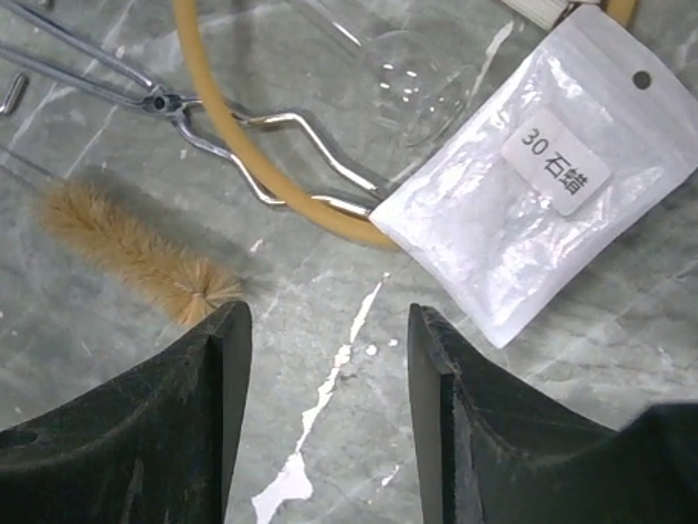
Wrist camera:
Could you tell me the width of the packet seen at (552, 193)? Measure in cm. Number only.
5.7
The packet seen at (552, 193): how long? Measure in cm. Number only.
9.5
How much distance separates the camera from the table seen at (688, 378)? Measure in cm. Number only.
21.2
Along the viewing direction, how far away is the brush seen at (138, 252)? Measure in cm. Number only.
25.4
